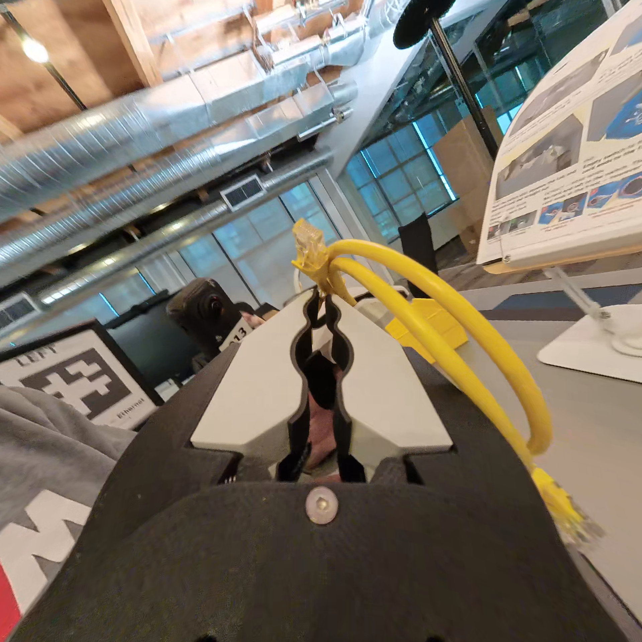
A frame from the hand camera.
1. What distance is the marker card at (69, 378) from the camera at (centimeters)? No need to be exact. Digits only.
63
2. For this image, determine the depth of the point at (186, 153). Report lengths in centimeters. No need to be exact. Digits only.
299
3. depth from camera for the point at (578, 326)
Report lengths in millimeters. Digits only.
449
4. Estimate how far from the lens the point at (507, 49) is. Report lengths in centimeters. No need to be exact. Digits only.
343
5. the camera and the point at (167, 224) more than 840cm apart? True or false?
false
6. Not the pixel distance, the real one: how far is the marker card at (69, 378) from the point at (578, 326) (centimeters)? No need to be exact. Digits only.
103
